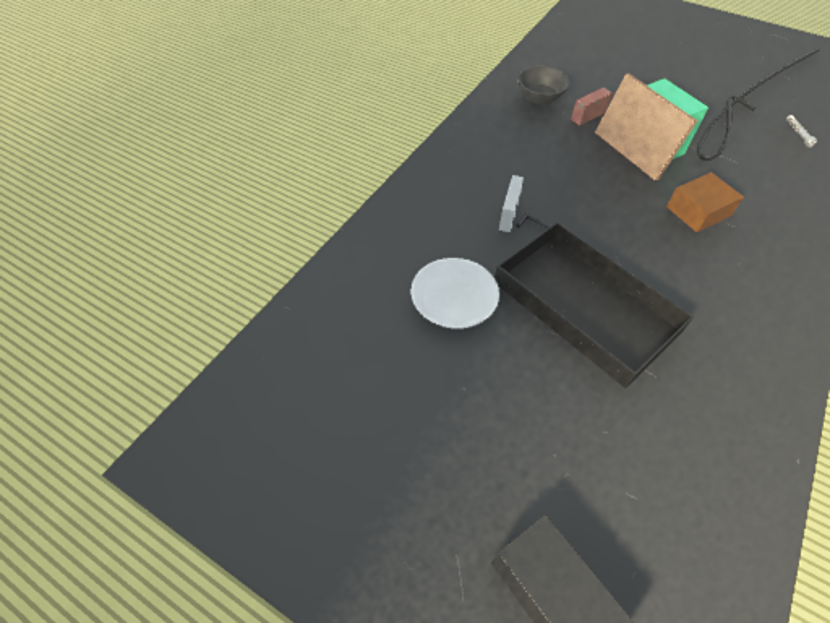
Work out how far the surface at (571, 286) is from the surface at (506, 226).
10.0 cm
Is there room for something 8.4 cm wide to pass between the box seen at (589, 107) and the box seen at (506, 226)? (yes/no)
yes
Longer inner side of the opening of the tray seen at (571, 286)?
16.3 cm
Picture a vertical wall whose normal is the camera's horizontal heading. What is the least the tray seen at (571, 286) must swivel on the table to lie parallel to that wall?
48°
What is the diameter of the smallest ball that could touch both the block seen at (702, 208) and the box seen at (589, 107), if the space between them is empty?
17.1 cm
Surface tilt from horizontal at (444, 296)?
0°
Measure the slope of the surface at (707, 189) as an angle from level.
0°
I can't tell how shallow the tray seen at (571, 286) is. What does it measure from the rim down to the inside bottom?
2.5 cm
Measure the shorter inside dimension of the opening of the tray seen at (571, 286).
9.1 cm
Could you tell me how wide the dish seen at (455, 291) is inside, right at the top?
8.4 cm
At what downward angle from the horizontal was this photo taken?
54°
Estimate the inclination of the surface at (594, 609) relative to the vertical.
90°
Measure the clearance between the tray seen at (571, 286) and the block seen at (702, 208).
13.2 cm
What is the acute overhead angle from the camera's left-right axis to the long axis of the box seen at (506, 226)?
73°
